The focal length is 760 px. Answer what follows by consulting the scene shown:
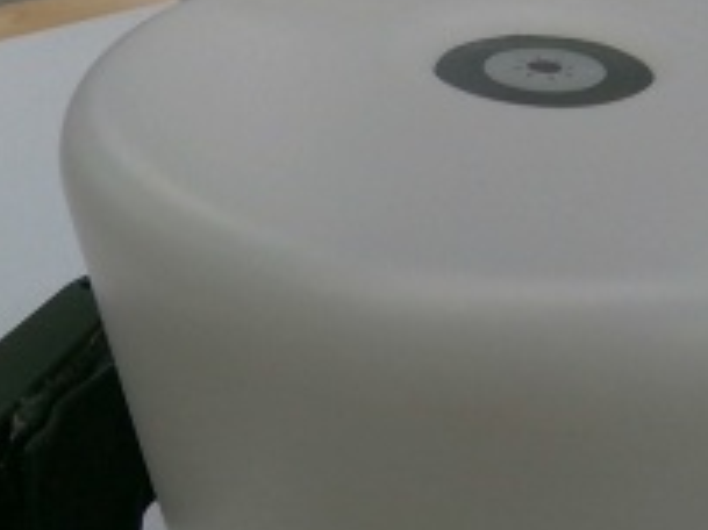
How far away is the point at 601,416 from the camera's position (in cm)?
4.2

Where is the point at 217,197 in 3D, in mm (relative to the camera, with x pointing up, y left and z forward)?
(4, 9, 51)

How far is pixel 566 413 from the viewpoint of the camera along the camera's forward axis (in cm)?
4.2

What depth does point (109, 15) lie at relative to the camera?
0.406 metres

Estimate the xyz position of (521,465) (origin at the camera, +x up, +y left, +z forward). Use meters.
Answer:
(-0.012, -0.010, 0.044)

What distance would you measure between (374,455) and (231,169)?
0.071 ft

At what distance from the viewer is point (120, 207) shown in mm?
53

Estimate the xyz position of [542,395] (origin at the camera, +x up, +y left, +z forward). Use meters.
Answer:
(-0.007, -0.011, 0.042)

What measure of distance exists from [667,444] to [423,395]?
0.048 ft

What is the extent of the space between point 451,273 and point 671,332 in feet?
0.042

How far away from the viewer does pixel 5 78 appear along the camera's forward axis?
350 mm

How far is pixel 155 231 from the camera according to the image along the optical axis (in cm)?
5.1

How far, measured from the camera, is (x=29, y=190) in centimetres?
28.6

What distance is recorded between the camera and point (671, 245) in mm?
45

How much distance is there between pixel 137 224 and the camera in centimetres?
5.2

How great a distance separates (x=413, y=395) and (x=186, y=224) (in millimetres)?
18
